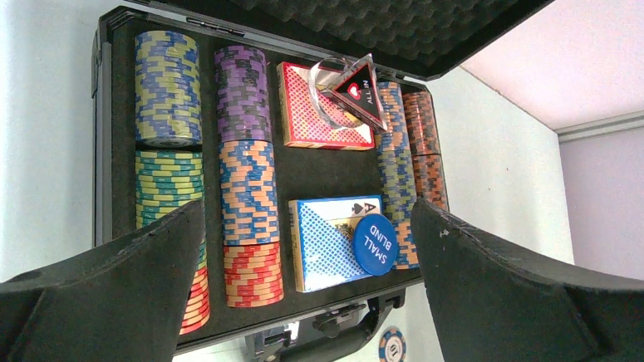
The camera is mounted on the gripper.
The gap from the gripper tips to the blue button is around 151 millimeters.
